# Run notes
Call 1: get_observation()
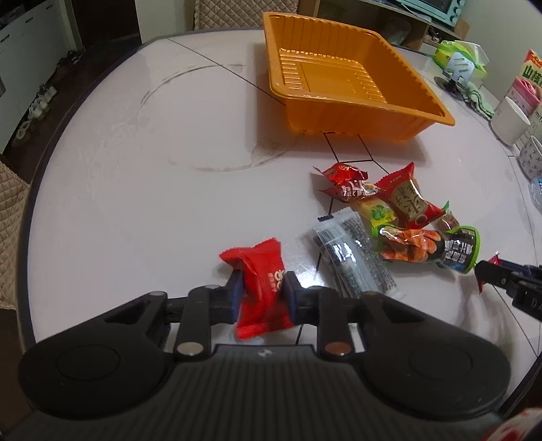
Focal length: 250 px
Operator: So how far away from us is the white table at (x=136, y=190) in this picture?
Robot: Somewhere near 21.5 cm.
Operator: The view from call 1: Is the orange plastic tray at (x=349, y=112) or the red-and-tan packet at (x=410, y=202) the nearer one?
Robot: The red-and-tan packet sits closer.
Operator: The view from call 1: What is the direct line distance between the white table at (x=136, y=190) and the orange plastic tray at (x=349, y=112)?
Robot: That's roughly 22.1 cm.
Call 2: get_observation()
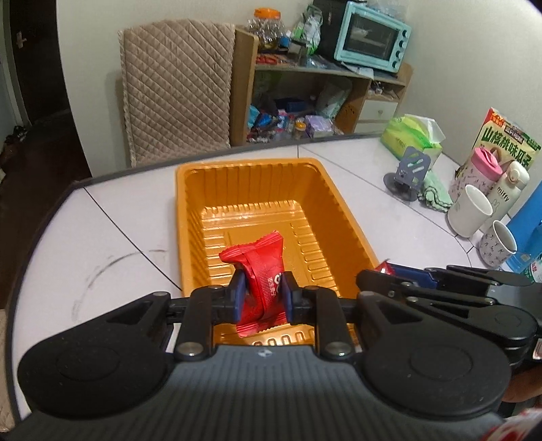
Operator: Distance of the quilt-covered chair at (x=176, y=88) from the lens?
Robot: Maybe 83.4 cm.
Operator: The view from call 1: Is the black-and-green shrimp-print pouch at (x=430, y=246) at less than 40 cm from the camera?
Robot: yes
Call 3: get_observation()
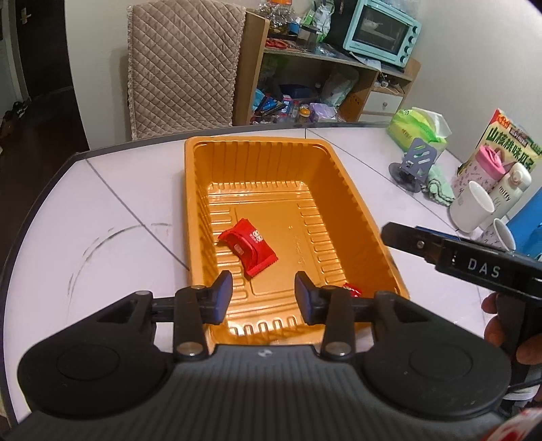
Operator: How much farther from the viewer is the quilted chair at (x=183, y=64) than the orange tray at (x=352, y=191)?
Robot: Roughly 47.0 cm.
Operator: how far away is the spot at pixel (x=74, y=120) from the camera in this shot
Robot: I'd estimate 152.6 cm.
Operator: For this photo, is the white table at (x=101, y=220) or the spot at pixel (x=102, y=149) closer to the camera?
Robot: That's the white table at (x=101, y=220).
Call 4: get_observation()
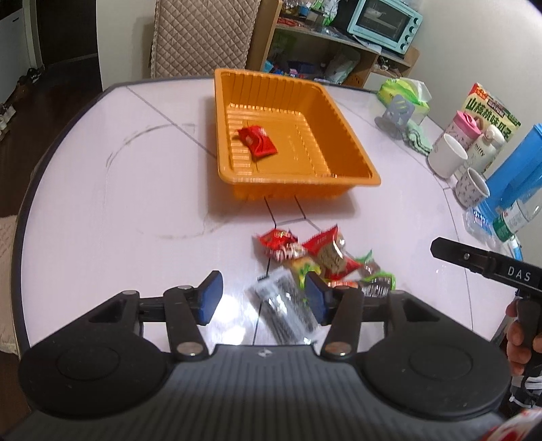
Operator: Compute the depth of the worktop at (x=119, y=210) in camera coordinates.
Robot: Around 27.7 cm.
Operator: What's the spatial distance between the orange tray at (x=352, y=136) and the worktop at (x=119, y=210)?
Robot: Close to 35.0 cm.
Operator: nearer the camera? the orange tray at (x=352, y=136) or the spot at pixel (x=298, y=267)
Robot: I'd say the spot at pixel (x=298, y=267).
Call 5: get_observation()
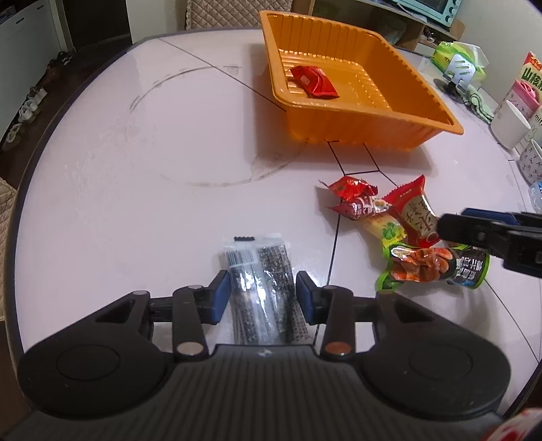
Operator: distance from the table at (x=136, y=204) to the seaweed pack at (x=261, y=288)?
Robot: Roughly 13.0 cm.
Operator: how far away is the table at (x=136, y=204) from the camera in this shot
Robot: It's 19.6 cm away.
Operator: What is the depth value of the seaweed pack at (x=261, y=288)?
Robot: 14.6 cm from the camera.
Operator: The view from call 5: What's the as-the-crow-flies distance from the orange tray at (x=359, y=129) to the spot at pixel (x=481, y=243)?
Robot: Approximately 15.7 cm.
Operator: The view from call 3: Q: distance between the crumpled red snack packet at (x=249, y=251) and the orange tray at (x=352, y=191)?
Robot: That's roughly 15.4 cm.
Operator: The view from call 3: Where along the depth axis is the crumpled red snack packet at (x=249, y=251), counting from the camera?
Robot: The camera is 27.9 cm from the crumpled red snack packet at (x=249, y=251).
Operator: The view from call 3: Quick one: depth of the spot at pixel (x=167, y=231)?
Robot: 30.3 cm, roughly.
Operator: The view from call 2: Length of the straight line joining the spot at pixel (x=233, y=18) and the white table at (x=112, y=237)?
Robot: I get 107.3 cm.
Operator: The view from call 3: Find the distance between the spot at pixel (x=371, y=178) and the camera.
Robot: Looks like 45.3 cm.
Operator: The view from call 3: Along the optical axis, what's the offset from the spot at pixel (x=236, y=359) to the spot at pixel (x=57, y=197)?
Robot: 23.6 cm.
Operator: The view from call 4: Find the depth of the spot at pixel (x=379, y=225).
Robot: It's about 36.6 cm away.
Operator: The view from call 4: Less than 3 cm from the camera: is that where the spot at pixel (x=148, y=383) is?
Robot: no
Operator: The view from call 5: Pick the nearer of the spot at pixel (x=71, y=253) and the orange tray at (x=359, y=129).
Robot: That's the spot at pixel (x=71, y=253).
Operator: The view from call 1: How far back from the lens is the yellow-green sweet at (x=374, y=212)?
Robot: Somewhere near 19.8 cm.
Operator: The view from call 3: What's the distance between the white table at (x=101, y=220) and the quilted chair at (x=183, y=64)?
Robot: Roughly 75.7 cm.
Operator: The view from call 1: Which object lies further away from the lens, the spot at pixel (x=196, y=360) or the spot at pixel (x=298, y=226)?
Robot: It's the spot at pixel (x=298, y=226).
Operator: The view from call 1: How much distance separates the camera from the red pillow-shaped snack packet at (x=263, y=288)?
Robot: The red pillow-shaped snack packet at (x=263, y=288) sits about 14.5 cm away.
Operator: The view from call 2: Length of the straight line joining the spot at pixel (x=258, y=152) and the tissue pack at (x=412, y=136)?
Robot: 37.3 cm
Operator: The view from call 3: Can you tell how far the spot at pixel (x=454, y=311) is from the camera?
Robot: I'd estimate 30.1 cm.
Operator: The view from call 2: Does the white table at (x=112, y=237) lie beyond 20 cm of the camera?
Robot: yes
